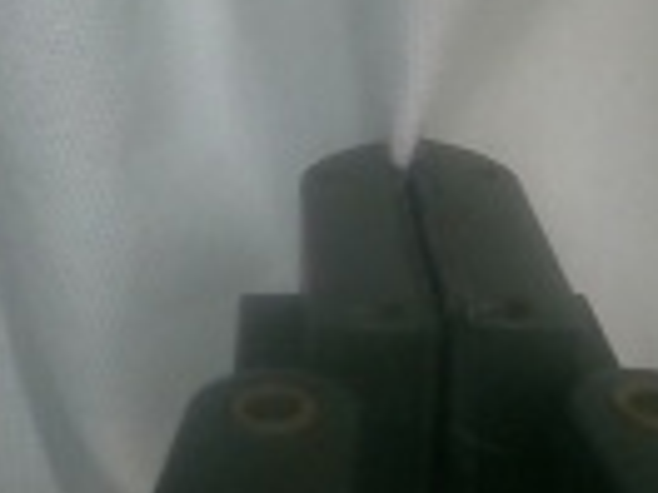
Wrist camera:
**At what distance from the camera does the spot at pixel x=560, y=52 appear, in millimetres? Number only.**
168

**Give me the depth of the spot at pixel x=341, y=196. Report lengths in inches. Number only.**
4.4

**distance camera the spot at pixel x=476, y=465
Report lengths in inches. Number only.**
3.2

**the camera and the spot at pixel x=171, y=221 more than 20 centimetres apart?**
No

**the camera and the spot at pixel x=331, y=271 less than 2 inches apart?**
No

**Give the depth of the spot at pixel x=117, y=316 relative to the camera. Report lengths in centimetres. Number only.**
14.2

